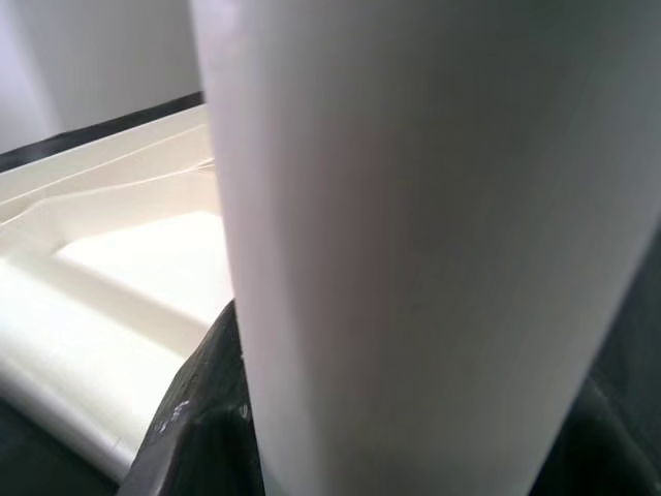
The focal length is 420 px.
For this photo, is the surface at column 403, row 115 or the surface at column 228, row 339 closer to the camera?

surface at column 403, row 115

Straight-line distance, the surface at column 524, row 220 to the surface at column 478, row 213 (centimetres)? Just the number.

0.6

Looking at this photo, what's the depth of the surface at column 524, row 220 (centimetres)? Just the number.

5.1

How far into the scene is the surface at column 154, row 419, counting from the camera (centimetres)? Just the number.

6.2

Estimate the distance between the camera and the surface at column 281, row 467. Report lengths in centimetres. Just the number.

6.4

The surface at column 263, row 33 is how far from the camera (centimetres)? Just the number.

6.1

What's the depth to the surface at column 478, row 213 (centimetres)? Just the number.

5.0

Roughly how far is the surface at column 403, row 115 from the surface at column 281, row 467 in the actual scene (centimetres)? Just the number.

5.4

